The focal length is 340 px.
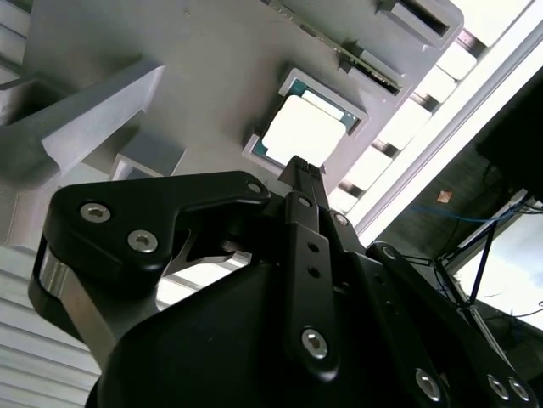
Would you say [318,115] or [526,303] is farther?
[526,303]

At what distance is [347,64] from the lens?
0.632 ft

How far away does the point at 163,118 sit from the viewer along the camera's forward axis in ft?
0.732

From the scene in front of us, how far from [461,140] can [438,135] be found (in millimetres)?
19

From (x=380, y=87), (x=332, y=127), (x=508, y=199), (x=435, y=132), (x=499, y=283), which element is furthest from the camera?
(x=499, y=283)

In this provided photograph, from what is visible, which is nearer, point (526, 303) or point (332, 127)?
point (332, 127)

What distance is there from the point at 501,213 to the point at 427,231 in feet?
1.218

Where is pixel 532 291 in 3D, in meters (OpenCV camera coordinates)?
(1.034, 0.354, 1.311)

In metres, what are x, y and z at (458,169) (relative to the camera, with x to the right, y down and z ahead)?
(0.664, -0.115, 1.178)

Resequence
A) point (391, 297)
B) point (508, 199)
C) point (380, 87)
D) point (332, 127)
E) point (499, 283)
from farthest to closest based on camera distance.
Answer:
point (499, 283), point (508, 199), point (332, 127), point (380, 87), point (391, 297)

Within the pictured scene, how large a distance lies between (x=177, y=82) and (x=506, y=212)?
1.061 m

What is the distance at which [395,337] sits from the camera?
0.075 m

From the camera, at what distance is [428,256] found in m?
1.393

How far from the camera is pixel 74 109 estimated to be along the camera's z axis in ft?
0.414

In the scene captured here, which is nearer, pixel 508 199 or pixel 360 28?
pixel 360 28

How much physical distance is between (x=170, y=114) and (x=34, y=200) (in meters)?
0.138

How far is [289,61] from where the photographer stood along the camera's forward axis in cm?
20.3

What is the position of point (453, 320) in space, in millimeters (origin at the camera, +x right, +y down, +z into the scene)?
(53, 34, 97)

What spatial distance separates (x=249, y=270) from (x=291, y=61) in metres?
0.156

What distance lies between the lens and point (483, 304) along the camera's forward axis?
55.49 inches

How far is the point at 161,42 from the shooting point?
0.198 m

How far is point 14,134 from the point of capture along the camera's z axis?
9.9 centimetres

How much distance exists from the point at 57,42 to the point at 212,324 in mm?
214
